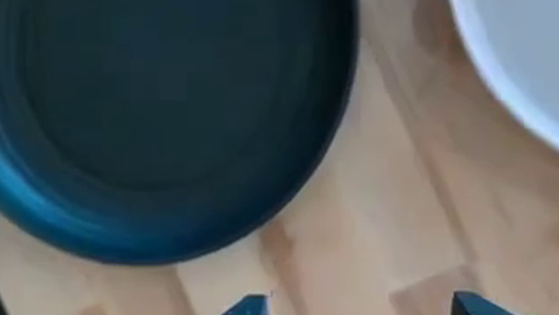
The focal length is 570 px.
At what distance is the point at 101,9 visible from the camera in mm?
278

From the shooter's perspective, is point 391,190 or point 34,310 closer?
point 391,190

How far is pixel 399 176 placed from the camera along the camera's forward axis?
9.93 inches

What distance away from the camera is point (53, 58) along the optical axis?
11.12 inches

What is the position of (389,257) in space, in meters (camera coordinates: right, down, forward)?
(0.050, 0.045, 0.253)

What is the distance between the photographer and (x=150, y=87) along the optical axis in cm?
27.2

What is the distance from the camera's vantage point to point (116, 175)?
0.272 meters

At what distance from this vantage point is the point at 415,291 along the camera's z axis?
25.0 cm

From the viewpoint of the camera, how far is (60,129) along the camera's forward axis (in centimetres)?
28.0

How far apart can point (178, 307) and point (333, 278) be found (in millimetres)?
77

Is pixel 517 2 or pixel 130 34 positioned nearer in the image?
pixel 517 2

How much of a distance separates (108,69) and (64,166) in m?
0.050

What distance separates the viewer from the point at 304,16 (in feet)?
0.831

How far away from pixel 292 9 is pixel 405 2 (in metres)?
0.049

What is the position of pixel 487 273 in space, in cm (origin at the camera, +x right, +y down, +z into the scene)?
(9.2, 5.1, 24.4)

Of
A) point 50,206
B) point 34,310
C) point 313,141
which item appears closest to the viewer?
point 313,141

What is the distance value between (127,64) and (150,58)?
0.45 inches
